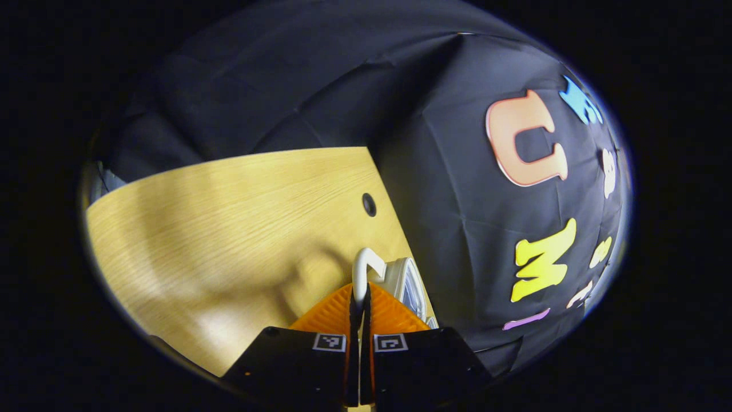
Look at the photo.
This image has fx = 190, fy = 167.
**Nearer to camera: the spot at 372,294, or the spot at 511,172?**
It's the spot at 372,294.

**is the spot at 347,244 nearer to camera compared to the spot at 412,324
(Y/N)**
N

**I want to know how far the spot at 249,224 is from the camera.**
About 5.6 in.

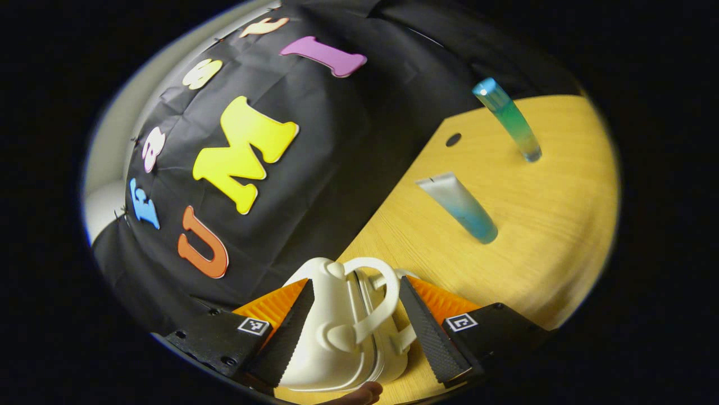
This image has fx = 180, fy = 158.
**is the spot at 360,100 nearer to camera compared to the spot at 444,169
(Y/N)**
N

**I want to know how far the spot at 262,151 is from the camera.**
About 18.9 in.

